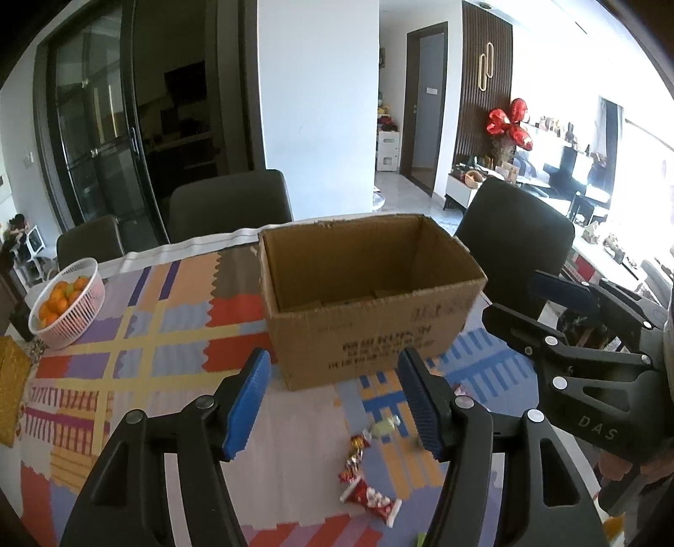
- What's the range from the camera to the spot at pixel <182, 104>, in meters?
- 2.261 meters
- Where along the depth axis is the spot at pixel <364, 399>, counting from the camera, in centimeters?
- 29.9 centimeters
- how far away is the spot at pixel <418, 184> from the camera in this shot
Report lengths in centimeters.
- 299.7 centimeters
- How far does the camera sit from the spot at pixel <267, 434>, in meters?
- 0.262 meters
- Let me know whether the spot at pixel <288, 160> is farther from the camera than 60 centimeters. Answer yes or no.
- yes
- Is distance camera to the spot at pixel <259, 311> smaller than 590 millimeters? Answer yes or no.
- yes
